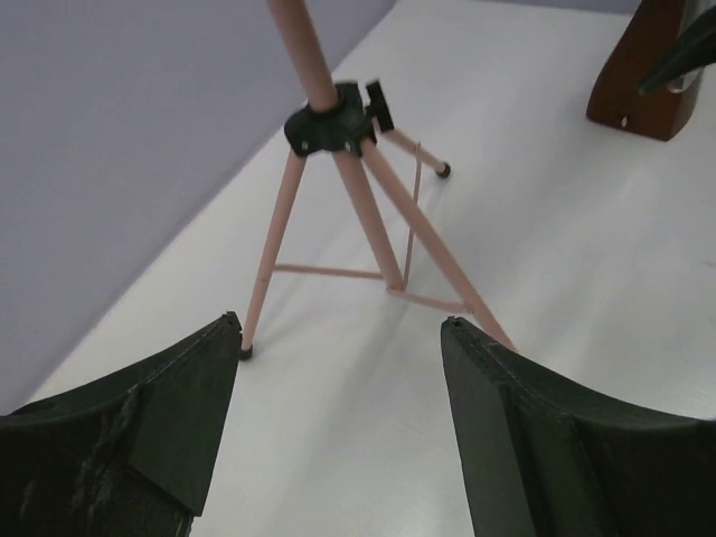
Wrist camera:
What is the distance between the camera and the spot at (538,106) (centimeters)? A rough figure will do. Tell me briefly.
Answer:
The spot at (538,106) lies at roughly 61 cm from the camera.
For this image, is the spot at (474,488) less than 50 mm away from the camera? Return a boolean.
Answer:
false
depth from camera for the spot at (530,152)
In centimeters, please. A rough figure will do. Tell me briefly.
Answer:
The depth of the spot at (530,152) is 57 cm.
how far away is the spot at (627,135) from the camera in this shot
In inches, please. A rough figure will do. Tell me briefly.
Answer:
Measured from the camera, the spot at (627,135) is 22 in away.
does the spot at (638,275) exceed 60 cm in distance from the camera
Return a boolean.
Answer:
false
